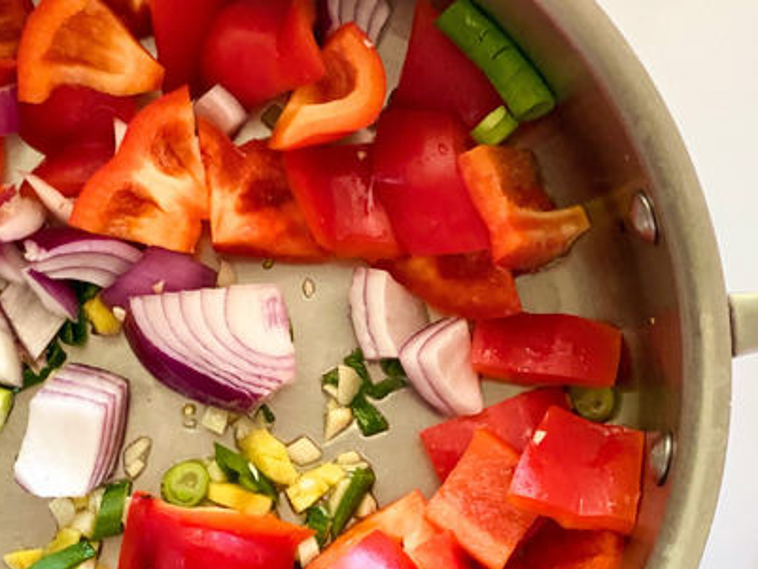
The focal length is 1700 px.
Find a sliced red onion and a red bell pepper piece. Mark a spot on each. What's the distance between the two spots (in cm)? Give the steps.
Sliced red onion: pixel (216, 343), depth ≈ 43.4 cm
Red bell pepper piece: pixel (150, 180), depth ≈ 43.1 cm
Difference in the image plane ≈ 4.4 cm
Depth difference = 43.4 - 43.1 = 0.3 cm
Total distance = √(difference in the image plane² + depth difference²) = √(4.4² + 0.3²) = 4.4 cm
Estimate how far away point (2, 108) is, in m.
0.441
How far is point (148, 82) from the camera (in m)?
0.435
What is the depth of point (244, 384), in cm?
43.5
